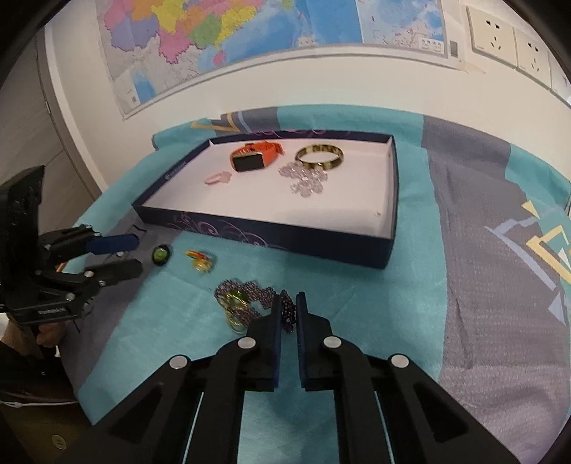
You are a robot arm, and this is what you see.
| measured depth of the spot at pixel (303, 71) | 284 mm |
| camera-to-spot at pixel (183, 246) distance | 204 mm |
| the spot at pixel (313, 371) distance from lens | 65 mm |
